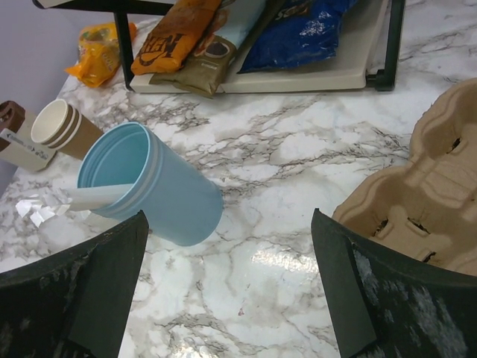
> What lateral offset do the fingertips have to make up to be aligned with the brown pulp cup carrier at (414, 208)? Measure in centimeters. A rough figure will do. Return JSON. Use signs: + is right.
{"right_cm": 16}
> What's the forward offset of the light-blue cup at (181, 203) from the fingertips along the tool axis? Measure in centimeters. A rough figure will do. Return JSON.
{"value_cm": 12}
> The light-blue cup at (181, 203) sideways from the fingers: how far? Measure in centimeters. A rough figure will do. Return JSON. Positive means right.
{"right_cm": -6}
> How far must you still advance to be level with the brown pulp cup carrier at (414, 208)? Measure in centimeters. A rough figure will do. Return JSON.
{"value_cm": 7}
